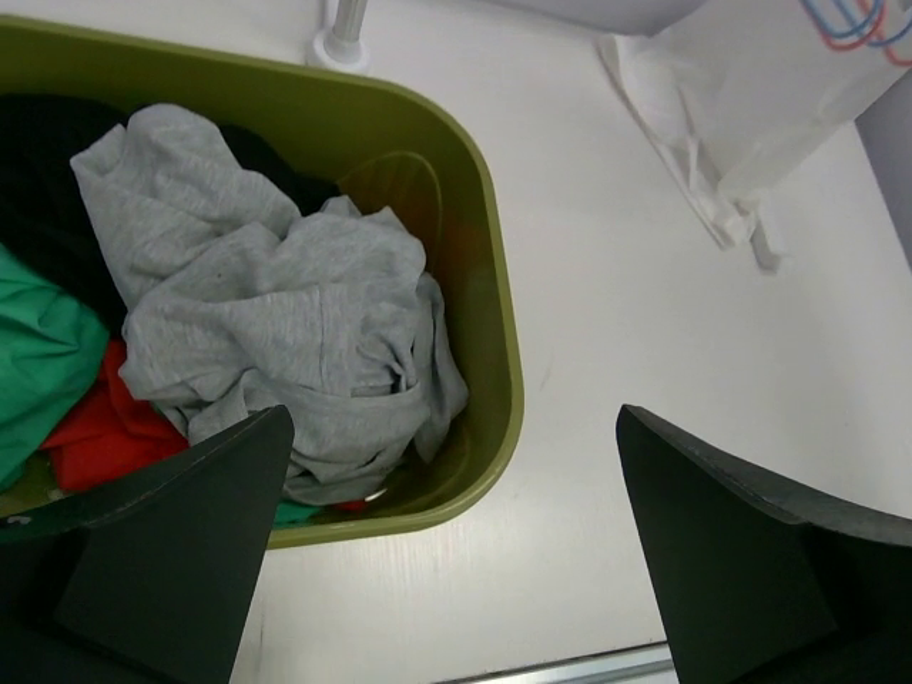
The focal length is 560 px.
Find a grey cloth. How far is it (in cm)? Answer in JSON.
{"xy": [261, 305], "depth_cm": 26.9}
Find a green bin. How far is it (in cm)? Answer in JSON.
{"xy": [331, 124], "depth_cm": 37.2}
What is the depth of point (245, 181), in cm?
28.0
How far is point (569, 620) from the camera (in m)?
0.45
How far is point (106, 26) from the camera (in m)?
0.49
